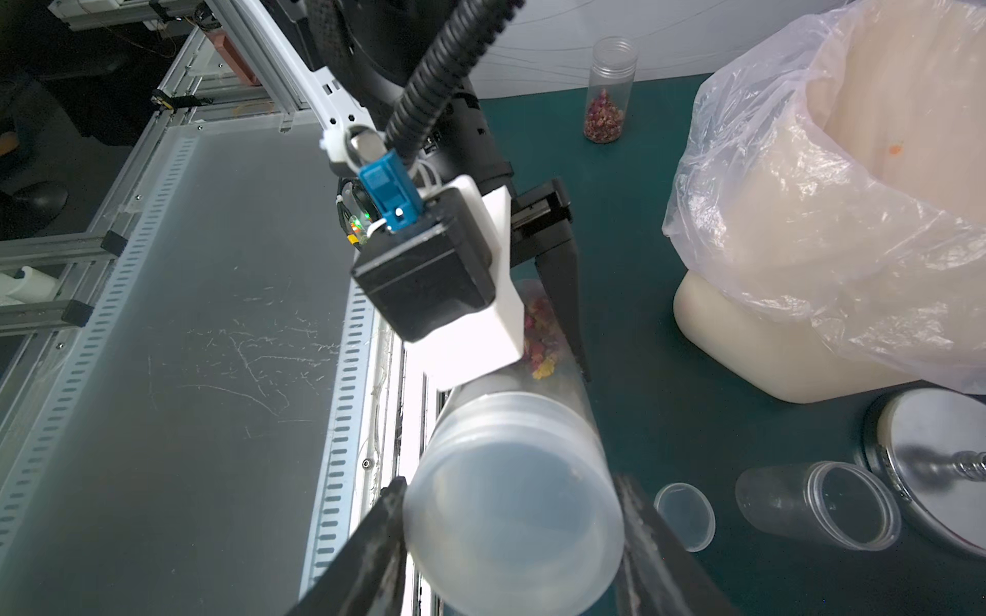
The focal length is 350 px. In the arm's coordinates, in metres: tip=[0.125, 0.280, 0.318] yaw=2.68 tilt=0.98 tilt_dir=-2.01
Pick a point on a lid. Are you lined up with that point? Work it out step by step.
Lid: pixel (683, 505)
Spot straight below the gripper: (516, 506)
Error right in the picture ~ 0.170 m
Error up in the picture ~ 0.002 m
Picture right, in the arm's axes = (cos(yaw), sin(yaw)) = (cos(2.68), sin(2.68)) = (-0.895, 0.445)
Picture up, in the arm's axes = (-sin(yaw), cos(yaw)) = (-0.445, -0.895)
Move = error right * picture right + error up * picture up = 0.170 * (-0.895, 0.445) + 0.002 * (-0.445, -0.895) = (-0.153, 0.074) m
New position = tip + move = (0.125, 0.280) + (-0.153, 0.074) = (-0.028, 0.354) m
Length of the move = sqrt((-0.153)**2 + 0.074**2) = 0.170 m
Lined up (within 0.02 m)? 0.170 >= 0.02, so no
